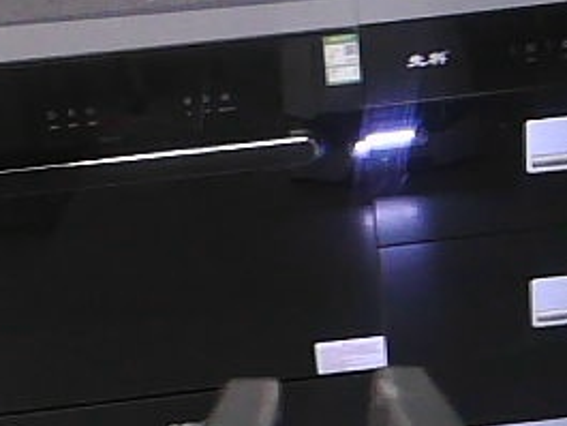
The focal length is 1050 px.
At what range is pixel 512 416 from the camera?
1.583m

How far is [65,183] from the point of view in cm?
138.6

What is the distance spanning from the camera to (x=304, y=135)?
1.381 m

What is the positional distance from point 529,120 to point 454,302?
0.283 m

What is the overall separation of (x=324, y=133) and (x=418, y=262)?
233 mm

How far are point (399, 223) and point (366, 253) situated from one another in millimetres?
62

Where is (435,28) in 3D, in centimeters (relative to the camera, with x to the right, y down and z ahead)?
(19.5, -23.6, 135.1)

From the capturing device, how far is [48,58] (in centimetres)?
134.6

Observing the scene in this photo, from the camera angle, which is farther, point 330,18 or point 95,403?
point 95,403

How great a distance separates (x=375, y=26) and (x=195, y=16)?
0.229m

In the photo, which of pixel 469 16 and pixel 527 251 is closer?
pixel 469 16

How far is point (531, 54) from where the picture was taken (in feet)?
4.496

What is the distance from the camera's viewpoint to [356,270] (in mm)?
1477

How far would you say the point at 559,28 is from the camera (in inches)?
53.49

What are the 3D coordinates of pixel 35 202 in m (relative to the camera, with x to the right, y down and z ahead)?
(-0.326, -0.014, 1.412)

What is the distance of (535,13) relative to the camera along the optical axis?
1350 millimetres

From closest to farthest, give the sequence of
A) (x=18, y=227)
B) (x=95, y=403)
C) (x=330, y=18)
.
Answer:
(x=330, y=18) < (x=18, y=227) < (x=95, y=403)

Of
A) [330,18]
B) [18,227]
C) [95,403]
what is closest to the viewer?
[330,18]

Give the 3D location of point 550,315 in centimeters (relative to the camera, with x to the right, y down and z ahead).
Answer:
(38.3, 14.7, 151.8)

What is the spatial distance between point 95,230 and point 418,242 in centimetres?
44.0

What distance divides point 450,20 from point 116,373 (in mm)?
675

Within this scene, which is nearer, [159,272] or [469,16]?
[469,16]

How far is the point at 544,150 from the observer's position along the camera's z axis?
1.422 metres
